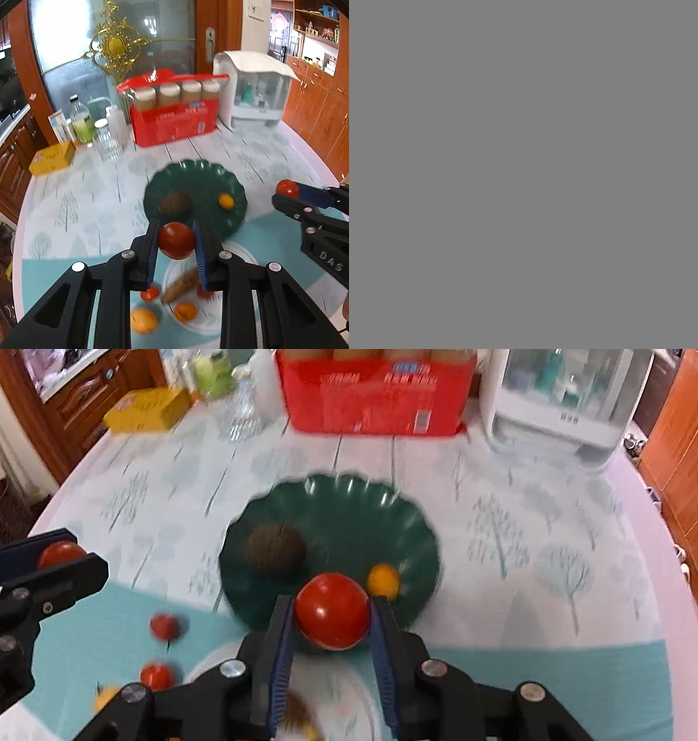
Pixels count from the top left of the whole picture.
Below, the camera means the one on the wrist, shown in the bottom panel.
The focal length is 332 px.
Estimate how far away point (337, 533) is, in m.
0.398
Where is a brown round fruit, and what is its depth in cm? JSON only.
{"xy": [277, 550], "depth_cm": 32.5}
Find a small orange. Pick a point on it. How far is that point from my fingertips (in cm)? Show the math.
Where the fingertips would meet: at (334, 609), depth ≈ 12.9 cm
Small orange: at (384, 580), depth ≈ 32.7 cm
Forward = object depth - fingertip depth = 32.7 - 12.9 = 19.8 cm
Right of the fingertips ≈ 5.1 cm
Down from the fingertips ≈ 2.6 cm
Distance = sqrt(forward^2 + right^2 + down^2) = sqrt(19.8^2 + 5.1^2 + 2.6^2) = 20.6 cm
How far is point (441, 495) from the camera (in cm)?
43.8
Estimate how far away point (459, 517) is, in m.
0.412
